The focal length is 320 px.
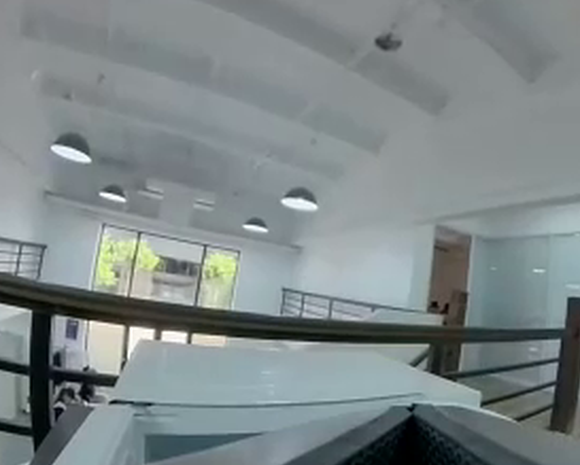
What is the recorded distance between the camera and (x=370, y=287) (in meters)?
4.681

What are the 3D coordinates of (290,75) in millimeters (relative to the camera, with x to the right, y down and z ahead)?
(-82, -1897, 3833)

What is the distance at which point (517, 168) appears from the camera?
251.0cm

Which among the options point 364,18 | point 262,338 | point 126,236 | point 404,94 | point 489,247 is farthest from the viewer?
point 126,236

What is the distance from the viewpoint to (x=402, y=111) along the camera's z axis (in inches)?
152.69

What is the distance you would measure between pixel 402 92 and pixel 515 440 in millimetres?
3958

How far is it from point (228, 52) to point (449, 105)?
2.739m

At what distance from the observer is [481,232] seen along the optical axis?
4.352m

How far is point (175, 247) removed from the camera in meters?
5.744

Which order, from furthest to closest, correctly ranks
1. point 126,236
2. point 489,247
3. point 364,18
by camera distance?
1. point 126,236
2. point 489,247
3. point 364,18

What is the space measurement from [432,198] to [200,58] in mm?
3297

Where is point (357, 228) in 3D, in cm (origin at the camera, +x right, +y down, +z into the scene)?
(100.6, -6.7, 482.6)

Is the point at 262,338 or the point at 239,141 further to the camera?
the point at 239,141

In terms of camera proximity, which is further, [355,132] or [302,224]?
[302,224]

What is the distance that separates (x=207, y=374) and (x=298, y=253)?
526.3 cm

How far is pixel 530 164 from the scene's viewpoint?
2380 mm

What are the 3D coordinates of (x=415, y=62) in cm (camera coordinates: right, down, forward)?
(123.3, -188.2, 308.5)

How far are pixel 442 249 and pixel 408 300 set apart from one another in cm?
142.6

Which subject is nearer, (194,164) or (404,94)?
(404,94)

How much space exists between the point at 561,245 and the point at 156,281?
6.363 m

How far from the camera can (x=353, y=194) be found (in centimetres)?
507.0

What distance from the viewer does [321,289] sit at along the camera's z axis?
17.279ft

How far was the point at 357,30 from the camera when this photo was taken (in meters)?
2.941
